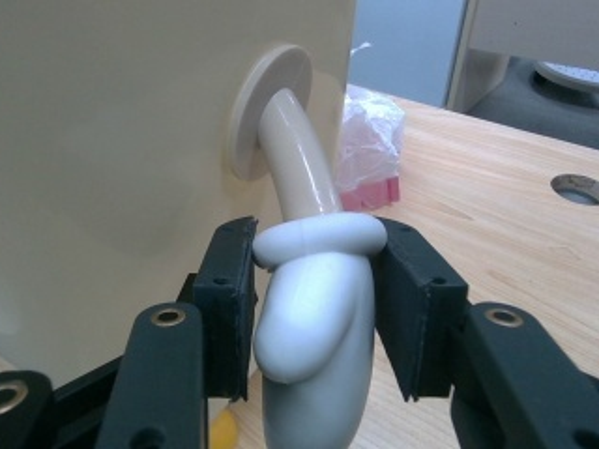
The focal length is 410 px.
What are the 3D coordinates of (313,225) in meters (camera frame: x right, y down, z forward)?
(0.003, 0.000, 0.089)

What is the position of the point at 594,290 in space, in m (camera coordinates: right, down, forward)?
(0.215, 0.049, 0.307)

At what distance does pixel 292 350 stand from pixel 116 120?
0.261ft

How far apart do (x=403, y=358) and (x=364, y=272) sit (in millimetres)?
19

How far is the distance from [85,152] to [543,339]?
0.367 feet

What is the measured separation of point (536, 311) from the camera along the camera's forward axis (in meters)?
0.296

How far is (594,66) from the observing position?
4.028 ft

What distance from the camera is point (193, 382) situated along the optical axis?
2.14 inches

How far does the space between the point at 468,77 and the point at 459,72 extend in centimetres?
10.5

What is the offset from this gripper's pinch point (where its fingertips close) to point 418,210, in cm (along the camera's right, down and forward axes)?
(10.7, -2.1, 27.0)

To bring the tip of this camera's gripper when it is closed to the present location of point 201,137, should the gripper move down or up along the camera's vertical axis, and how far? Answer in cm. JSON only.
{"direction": "up", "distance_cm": 3.7}

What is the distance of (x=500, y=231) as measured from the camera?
35.7 centimetres

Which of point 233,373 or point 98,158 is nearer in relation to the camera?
point 233,373

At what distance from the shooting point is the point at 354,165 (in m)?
0.358

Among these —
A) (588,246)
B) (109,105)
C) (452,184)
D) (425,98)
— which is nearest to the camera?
(109,105)

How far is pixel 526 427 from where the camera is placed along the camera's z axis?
2.03 inches

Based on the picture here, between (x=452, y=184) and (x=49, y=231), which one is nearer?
(x=49, y=231)

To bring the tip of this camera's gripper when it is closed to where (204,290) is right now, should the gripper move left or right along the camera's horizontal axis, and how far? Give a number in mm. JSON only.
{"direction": "left", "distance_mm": 20}

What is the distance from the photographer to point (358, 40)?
5.380 feet

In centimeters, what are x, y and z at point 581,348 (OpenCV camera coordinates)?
(18.3, 8.1, 27.3)

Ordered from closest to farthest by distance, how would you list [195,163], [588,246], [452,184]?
[195,163] → [588,246] → [452,184]

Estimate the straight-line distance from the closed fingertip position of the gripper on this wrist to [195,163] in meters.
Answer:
0.053

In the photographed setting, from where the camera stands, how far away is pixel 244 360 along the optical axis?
7.8 cm

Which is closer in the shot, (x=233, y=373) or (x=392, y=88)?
(x=233, y=373)

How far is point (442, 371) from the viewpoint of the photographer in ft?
0.260

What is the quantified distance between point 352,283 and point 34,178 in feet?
0.277

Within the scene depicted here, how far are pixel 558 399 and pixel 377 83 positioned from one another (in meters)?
1.774
